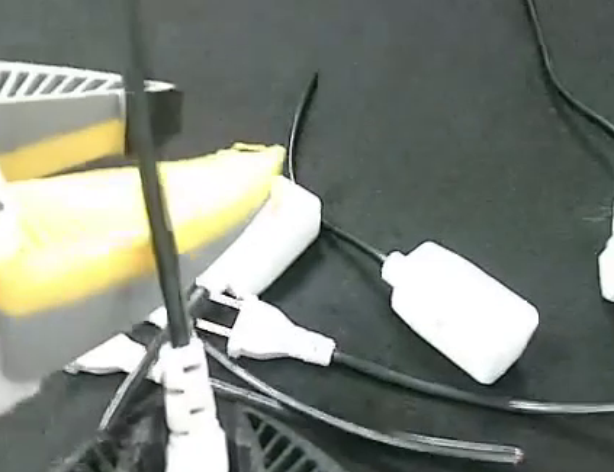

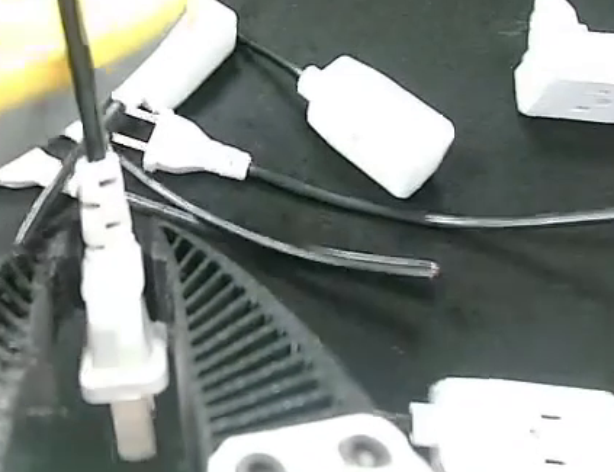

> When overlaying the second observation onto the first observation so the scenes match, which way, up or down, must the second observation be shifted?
Down.
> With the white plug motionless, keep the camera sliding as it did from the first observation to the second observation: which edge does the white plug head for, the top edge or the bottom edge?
The top edge.
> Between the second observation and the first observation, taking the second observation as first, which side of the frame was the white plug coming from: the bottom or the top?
The top.
